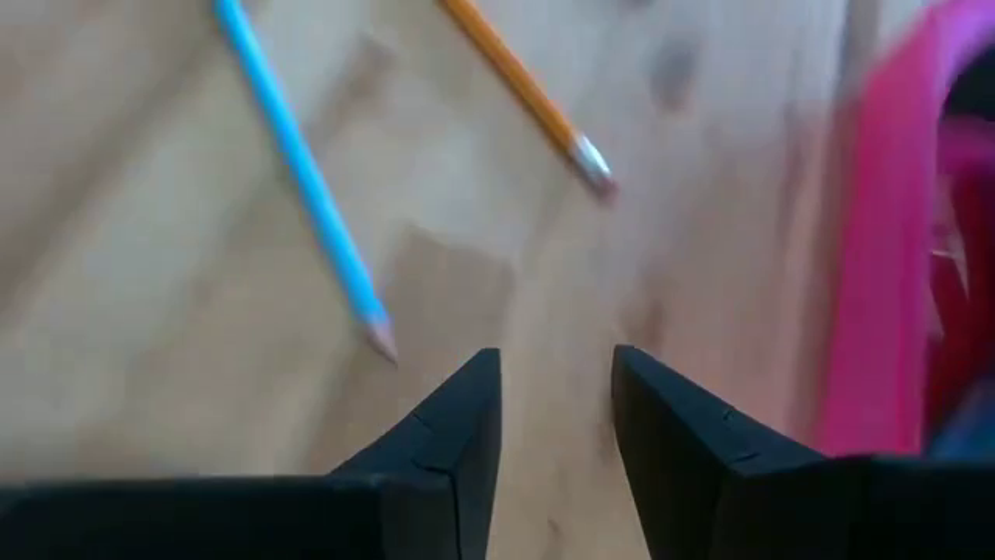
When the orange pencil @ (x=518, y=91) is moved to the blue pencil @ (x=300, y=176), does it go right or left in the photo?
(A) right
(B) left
(B)
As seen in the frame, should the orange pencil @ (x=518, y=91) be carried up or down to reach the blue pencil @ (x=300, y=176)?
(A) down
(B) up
(A)
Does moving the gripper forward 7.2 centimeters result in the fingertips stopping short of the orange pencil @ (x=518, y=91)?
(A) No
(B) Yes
(B)
